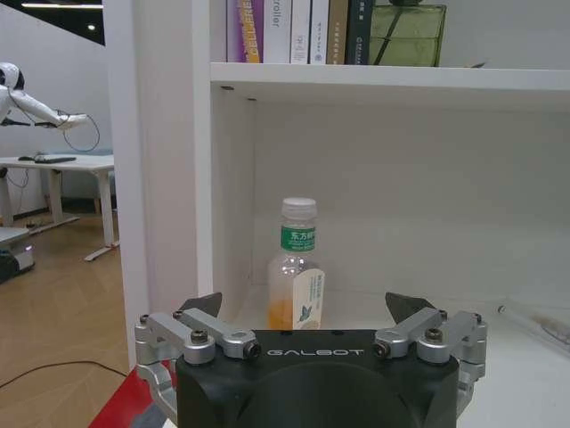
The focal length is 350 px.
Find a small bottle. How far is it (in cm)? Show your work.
Position in the image: (296, 276)
Edges: (269, 263), (317, 263)
Span in the image = 317 − 269 = 48 px
True span ≈ 5.8 cm
Distance = focal length × true span ÷ span in the image = 350 × 5.8 ÷ 48 = 42.3 cm
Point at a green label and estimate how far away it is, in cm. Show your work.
Position in the image: (296, 240)
Edges: (281, 238), (313, 238)
Span in the image = 313 − 281 = 32 px
True span ≈ 3.7 cm
Distance = focal length × true span ÷ span in the image = 350 × 3.7 ÷ 32 = 40.5 cm
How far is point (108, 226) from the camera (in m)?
2.88
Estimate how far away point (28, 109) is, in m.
2.32
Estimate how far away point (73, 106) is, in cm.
413.0
